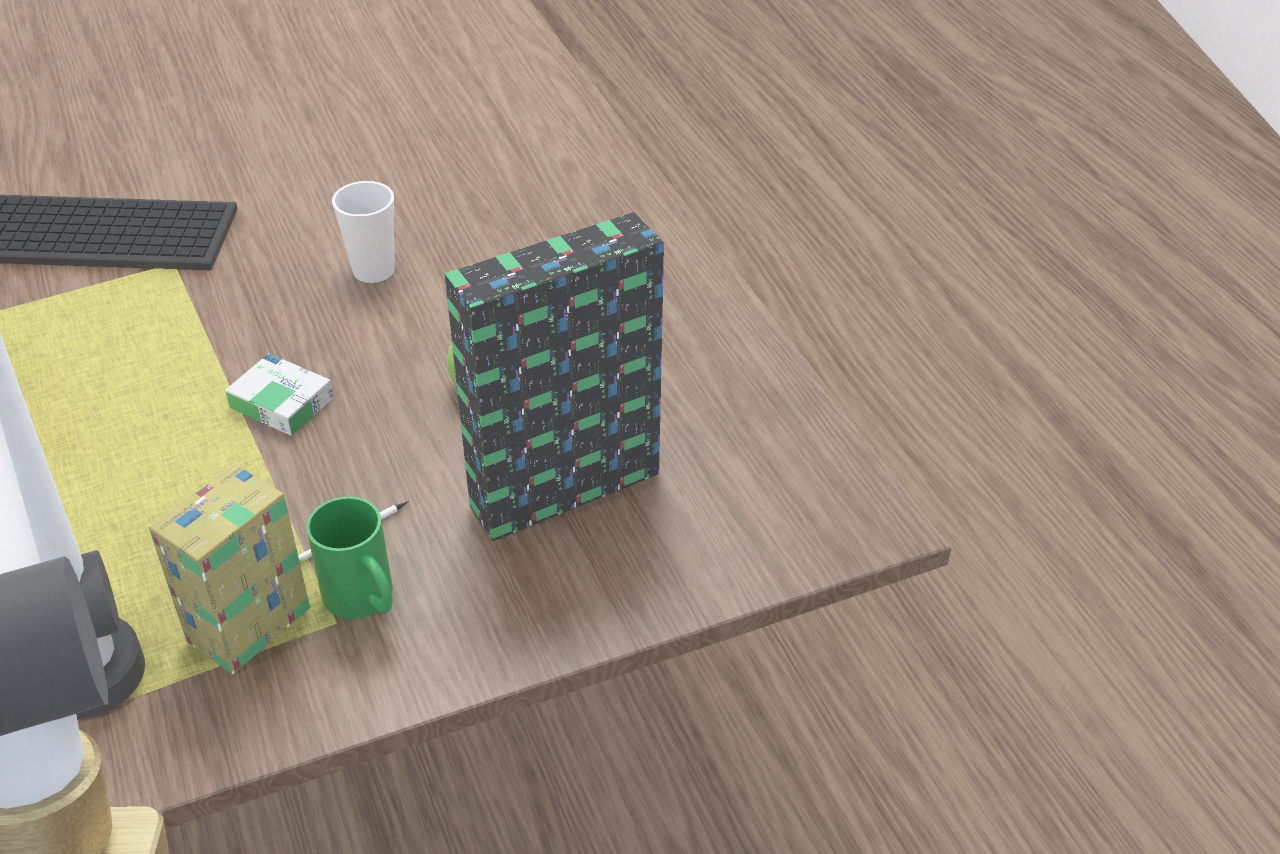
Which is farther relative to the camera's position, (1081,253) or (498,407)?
(1081,253)

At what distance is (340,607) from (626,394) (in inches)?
13.53

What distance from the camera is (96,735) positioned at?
130.1 cm

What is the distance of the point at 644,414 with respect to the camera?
4.824 ft

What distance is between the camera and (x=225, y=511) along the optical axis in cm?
128.1

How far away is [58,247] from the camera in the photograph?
1.80 metres

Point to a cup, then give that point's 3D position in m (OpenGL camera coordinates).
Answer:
[367,228], at (-0.320, 0.233, -1.714)

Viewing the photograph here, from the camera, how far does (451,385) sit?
1.64 metres

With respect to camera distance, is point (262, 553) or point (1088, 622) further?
point (1088, 622)

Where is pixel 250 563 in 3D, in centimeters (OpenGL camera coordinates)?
(-34.8, -12.2, -130.1)

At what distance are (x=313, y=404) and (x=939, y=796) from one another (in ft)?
3.66

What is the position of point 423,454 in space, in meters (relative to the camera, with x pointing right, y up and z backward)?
(-0.232, -0.029, -1.563)

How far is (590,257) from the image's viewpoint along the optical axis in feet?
4.32

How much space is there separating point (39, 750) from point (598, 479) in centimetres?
83.9

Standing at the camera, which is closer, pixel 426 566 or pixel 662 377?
pixel 426 566

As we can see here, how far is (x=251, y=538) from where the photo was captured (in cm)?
128.8

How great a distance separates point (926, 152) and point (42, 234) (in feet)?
7.02

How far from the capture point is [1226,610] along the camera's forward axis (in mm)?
2391
